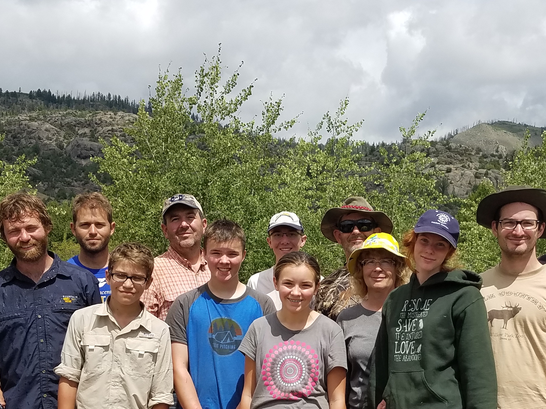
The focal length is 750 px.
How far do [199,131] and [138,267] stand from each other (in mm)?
17242

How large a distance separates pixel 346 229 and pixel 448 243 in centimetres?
126

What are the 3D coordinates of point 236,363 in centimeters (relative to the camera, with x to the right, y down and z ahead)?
(-22, 94, 447)

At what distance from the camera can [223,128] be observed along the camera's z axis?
70.0 feet

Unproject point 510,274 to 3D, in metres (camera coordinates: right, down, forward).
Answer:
(1.32, 0.38, 4.06)

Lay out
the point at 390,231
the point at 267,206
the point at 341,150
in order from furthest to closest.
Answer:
1. the point at 341,150
2. the point at 267,206
3. the point at 390,231

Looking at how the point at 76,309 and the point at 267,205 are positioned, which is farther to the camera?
the point at 267,205

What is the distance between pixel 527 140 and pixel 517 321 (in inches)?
728

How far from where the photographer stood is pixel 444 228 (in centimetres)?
398

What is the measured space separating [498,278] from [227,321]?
162 centimetres

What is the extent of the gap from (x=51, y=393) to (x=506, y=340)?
2691mm

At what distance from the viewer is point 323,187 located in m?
22.8

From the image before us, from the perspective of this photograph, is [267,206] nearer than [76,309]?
No

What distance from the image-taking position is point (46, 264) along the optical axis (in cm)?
495

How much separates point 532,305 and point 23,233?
118 inches

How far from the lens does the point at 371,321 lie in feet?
14.4

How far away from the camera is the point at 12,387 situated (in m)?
4.63

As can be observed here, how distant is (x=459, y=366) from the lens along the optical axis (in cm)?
379

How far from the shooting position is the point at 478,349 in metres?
3.73

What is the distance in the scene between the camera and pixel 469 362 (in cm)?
372

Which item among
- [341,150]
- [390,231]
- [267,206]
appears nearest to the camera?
[390,231]

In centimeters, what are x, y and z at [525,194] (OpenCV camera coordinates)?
(137, -6, 401)

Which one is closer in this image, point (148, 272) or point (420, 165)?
point (148, 272)
